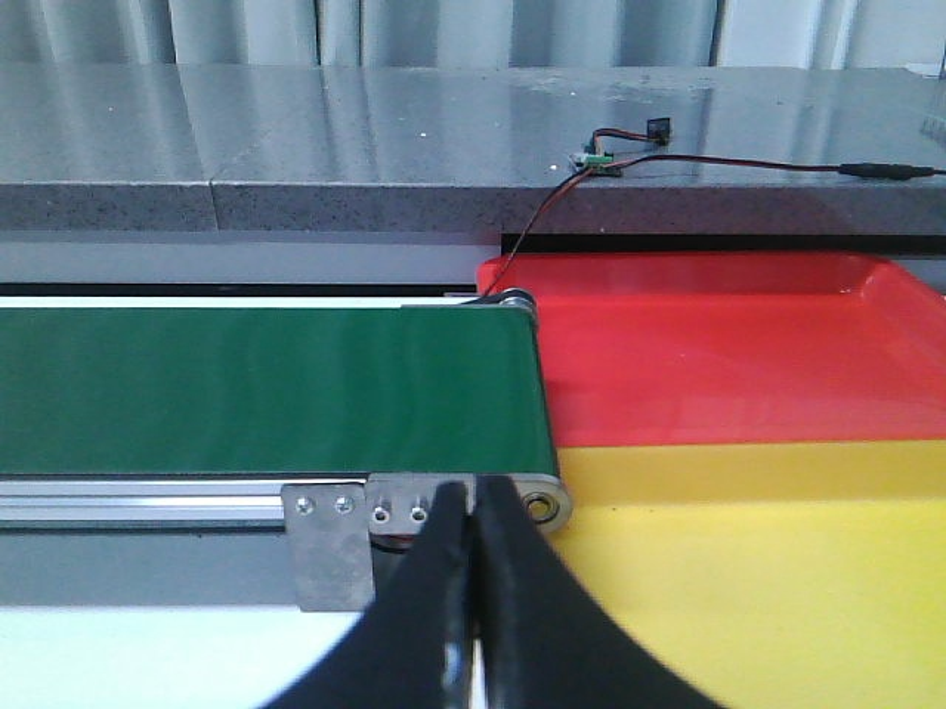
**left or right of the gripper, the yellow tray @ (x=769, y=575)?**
right

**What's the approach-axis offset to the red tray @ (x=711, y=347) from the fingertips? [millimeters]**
381 mm

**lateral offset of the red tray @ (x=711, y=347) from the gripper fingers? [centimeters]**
right 16 cm

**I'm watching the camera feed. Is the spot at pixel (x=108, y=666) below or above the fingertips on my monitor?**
below

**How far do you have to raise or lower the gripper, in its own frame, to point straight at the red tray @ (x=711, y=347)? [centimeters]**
down 12 cm

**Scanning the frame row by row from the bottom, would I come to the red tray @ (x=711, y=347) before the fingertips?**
no

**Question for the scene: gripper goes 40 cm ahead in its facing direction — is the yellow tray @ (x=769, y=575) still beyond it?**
no

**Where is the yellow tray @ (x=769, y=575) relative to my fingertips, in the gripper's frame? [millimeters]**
right 131 mm, down 145 mm, forward 174 mm

